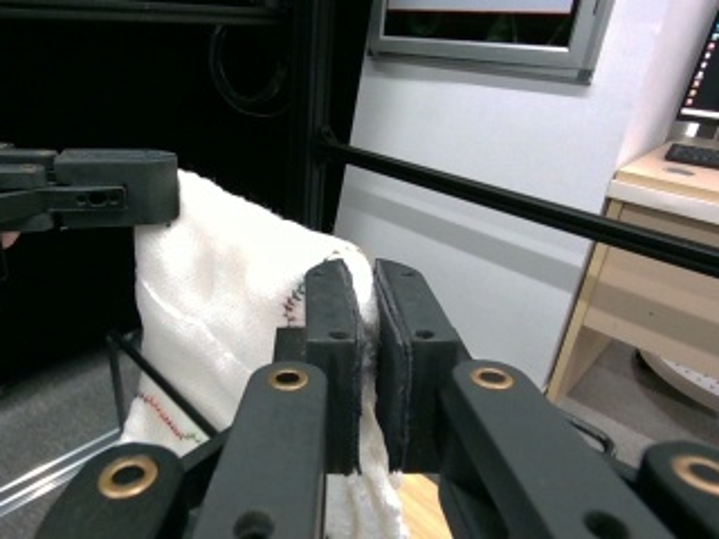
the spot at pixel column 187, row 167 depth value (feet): 4.3
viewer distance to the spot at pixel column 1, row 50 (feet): 2.9
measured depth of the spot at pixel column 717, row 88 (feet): 4.3
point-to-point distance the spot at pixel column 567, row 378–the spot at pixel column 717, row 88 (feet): 2.8
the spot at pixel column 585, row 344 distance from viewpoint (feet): 4.8
